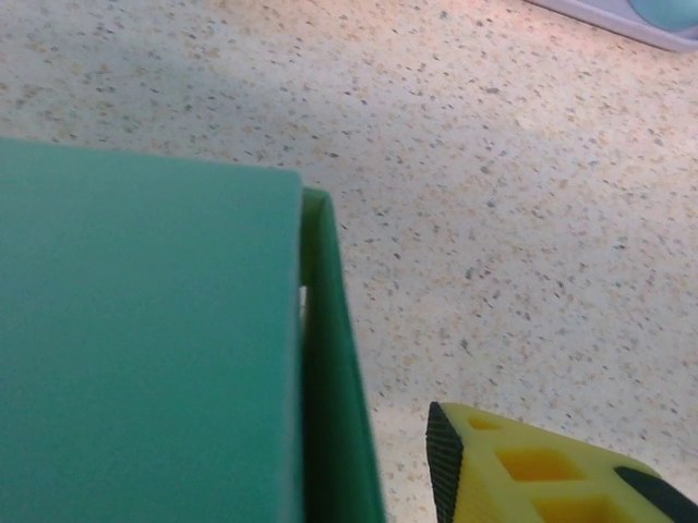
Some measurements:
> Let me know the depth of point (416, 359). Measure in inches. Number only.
7.2
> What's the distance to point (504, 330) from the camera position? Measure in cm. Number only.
19.3
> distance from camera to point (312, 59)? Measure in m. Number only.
0.197
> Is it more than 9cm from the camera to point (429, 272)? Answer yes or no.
yes
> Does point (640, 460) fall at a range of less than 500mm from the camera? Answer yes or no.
yes
